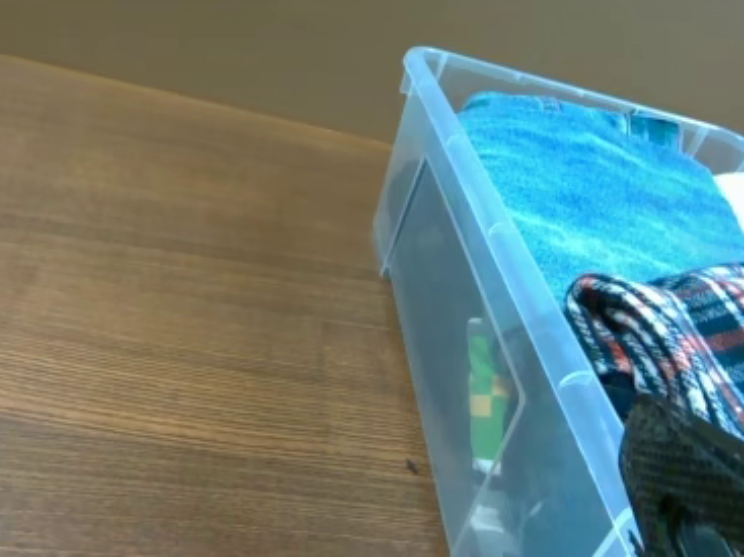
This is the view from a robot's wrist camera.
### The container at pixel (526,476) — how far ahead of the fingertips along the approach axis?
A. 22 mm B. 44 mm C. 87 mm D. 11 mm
C. 87 mm

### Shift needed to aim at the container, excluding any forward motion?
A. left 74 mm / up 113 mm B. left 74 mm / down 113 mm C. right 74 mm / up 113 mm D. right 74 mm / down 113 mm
D. right 74 mm / down 113 mm

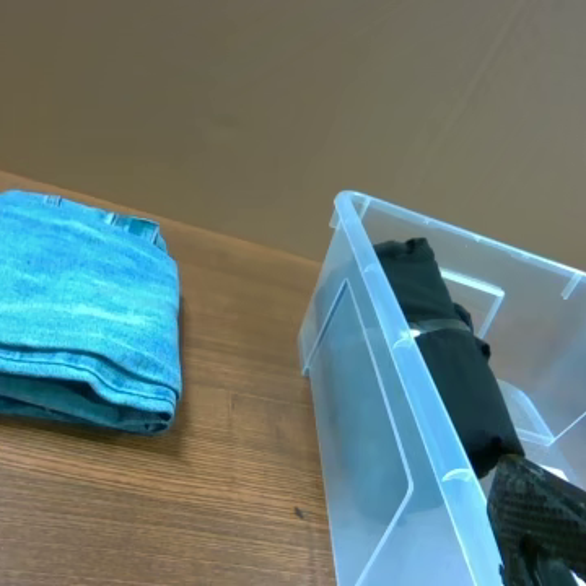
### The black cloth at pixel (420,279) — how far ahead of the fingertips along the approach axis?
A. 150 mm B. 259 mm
B. 259 mm

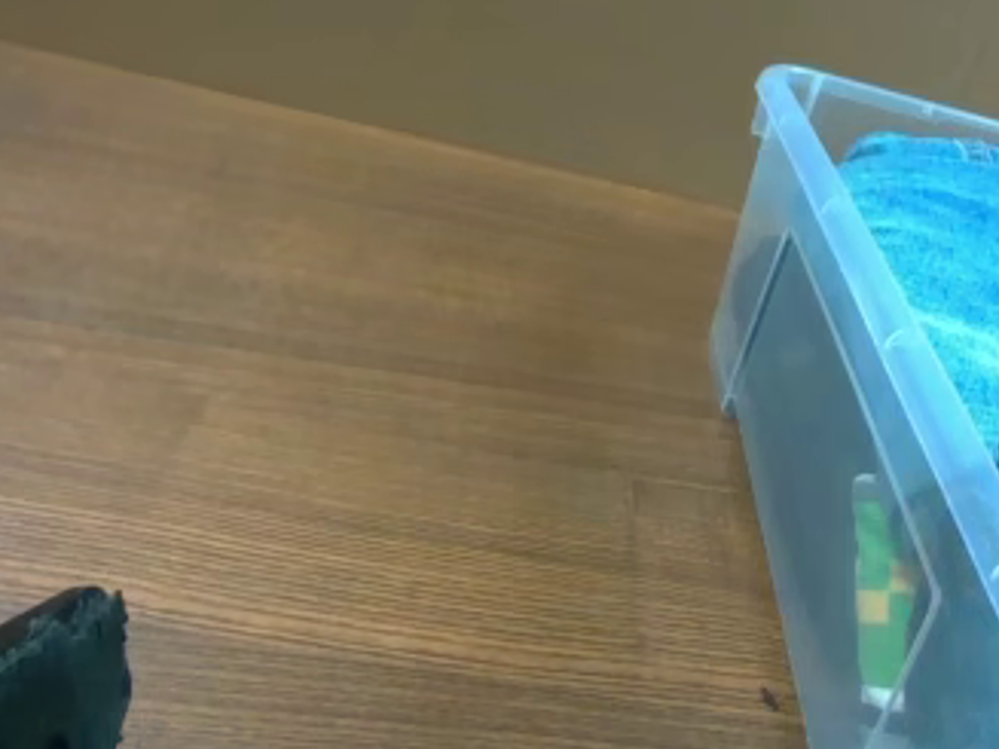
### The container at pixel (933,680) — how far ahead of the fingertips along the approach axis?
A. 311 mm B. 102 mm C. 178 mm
B. 102 mm

